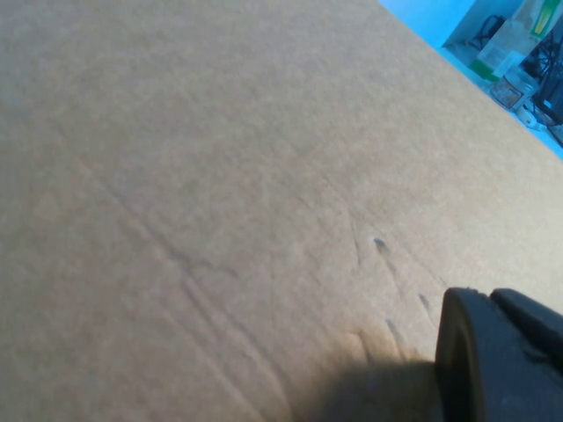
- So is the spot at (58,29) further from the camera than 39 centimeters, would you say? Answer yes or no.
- no
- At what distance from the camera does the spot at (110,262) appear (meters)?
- Roughly 0.124 meters.
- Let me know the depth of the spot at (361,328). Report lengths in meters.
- About 0.143 meters.
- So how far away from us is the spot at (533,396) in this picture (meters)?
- Roughly 0.074 meters.
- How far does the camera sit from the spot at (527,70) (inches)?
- The spot at (527,70) sits about 57.1 inches away.
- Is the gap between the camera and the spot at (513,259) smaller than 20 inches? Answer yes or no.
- yes
